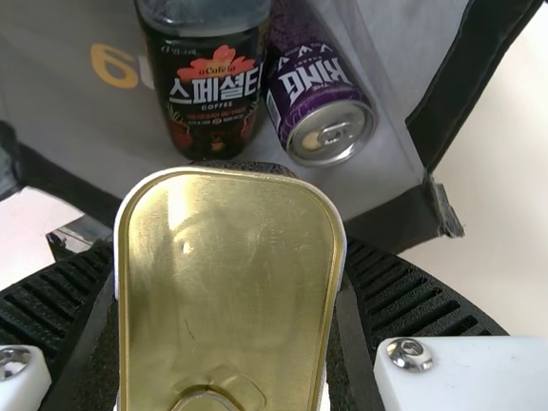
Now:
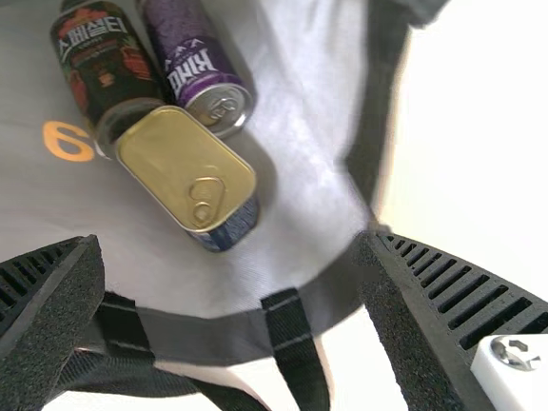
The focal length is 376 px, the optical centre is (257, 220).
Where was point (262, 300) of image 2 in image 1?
hidden
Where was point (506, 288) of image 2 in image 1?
on the gripper
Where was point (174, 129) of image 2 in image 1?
hidden
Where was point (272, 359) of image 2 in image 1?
hidden
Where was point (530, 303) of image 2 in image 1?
on the gripper
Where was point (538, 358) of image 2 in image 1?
on the gripper
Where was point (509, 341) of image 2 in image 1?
on the gripper
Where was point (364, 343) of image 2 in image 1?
hidden
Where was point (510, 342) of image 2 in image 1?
on the gripper
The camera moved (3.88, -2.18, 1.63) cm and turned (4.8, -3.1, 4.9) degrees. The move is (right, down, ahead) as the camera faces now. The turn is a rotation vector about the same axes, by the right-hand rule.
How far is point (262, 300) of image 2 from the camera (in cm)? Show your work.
Match in image 1: hidden, so can't triangulate
Depth by eye ≈ 24.2 cm
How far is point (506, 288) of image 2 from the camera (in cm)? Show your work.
Match in image 1: it moves with the camera, so can't triangulate
Depth by eye ≈ 8.0 cm
